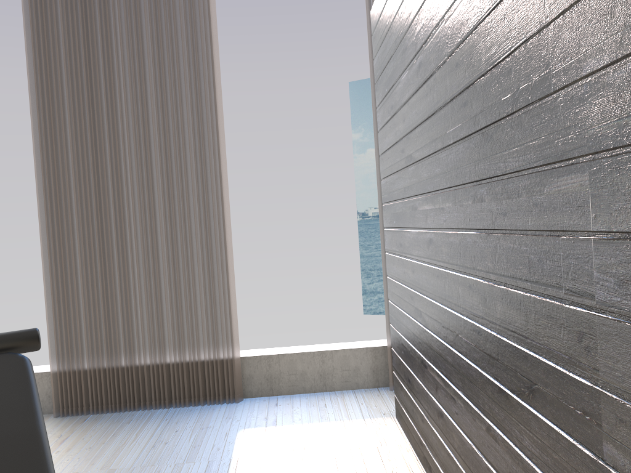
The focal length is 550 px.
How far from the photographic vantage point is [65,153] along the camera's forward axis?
10.6 ft

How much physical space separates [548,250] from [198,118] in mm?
2613

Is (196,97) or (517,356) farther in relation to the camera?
(196,97)

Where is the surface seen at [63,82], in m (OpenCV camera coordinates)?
(-1.50, -0.91, 3.24)

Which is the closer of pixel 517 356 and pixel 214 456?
pixel 517 356

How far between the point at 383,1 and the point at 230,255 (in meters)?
1.67

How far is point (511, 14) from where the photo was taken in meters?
1.15

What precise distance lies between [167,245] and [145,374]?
79 cm

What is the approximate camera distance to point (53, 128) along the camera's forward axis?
3237 millimetres

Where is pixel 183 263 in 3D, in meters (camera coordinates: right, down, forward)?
(-0.79, 0.16, 3.29)

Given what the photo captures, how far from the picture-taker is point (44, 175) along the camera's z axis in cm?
324

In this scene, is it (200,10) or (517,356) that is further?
(200,10)

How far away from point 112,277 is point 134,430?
0.90 meters

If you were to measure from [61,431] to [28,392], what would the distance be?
1513 millimetres

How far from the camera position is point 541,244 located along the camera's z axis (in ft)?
3.54

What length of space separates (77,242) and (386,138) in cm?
195

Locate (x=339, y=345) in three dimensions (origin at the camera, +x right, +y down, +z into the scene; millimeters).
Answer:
(157, 705, 3521)

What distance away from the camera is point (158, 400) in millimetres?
3299

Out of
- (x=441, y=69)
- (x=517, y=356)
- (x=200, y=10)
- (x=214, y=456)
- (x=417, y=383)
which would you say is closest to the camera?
(x=517, y=356)

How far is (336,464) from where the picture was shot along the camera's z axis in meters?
2.39

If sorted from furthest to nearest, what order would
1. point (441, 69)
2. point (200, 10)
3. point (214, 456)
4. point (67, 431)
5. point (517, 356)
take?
point (200, 10) > point (67, 431) > point (214, 456) > point (441, 69) > point (517, 356)

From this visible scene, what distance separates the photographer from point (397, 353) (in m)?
2.72

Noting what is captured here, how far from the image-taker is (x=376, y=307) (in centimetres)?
3426
